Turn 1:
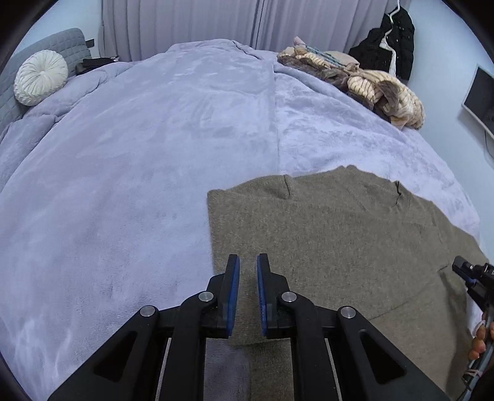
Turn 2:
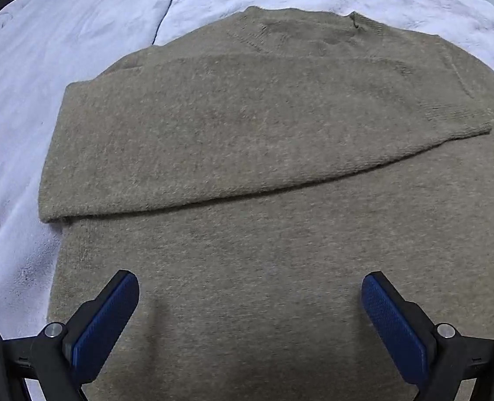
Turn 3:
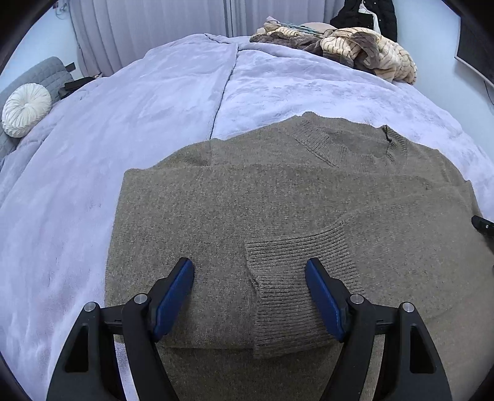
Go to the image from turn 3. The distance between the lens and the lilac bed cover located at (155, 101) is 10 in.
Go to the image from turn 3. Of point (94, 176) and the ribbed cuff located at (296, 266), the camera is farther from point (94, 176).
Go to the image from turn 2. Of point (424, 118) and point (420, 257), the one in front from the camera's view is point (420, 257).
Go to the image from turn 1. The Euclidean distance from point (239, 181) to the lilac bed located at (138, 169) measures 5 in.
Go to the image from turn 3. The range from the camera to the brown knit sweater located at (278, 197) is 5 in.
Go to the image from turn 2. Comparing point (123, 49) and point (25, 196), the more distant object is point (123, 49).
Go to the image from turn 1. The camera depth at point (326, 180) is 9 in.
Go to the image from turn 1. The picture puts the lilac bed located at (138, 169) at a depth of 8 in.
